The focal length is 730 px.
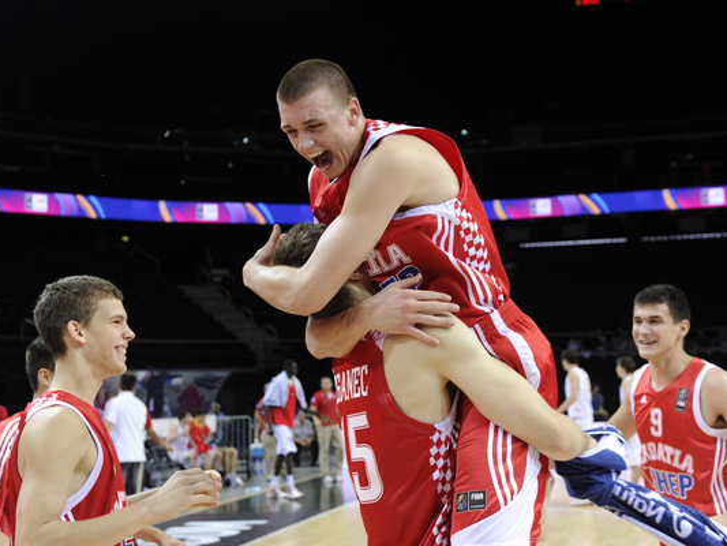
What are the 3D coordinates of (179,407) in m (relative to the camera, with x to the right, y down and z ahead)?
(-3.21, 2.34, 12.87)

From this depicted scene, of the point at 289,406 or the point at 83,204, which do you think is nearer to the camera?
the point at 289,406

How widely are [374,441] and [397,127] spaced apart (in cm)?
96

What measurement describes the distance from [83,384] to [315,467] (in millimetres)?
12875

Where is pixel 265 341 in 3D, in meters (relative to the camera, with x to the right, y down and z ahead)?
(-2.53, 1.78, 18.96)

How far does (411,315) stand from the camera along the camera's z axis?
205cm

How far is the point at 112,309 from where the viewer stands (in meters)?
2.60

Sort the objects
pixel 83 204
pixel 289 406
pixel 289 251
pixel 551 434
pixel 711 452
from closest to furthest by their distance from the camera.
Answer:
pixel 551 434, pixel 289 251, pixel 711 452, pixel 289 406, pixel 83 204

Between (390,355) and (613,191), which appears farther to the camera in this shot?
(613,191)

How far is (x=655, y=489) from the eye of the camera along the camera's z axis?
3.41 meters

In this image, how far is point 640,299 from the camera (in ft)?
11.7

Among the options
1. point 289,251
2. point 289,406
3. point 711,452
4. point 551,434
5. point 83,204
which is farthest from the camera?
point 83,204

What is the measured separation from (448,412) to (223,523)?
259 inches

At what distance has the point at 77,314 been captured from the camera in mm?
2535

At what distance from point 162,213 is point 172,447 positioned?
33.1ft

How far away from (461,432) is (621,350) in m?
16.2

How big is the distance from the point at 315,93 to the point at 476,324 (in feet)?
2.80

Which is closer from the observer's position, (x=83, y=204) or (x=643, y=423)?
(x=643, y=423)

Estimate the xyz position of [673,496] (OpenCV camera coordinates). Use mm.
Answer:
(1404, 1011, 3295)

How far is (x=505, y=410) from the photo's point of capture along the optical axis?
1.98 meters

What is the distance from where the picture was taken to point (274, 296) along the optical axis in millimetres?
2213

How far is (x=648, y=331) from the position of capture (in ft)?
11.2

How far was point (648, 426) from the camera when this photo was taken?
3423 mm
